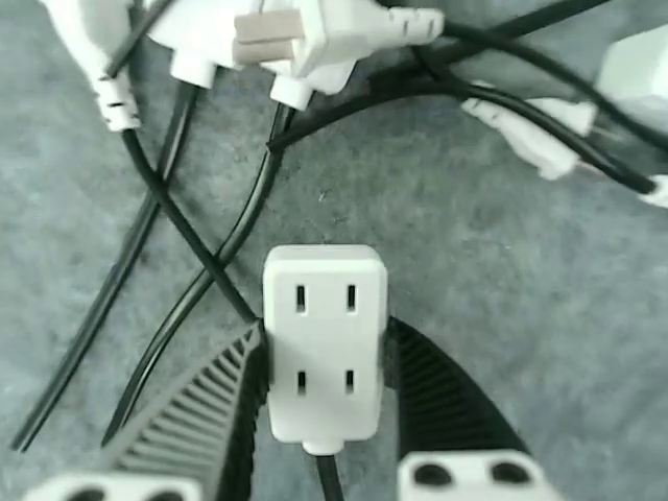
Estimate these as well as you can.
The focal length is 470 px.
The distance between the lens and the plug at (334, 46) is 0.109 meters.
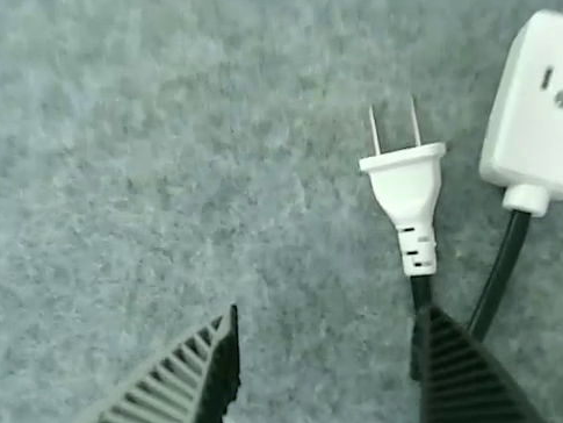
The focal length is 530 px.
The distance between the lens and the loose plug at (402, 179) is 0.143 meters.
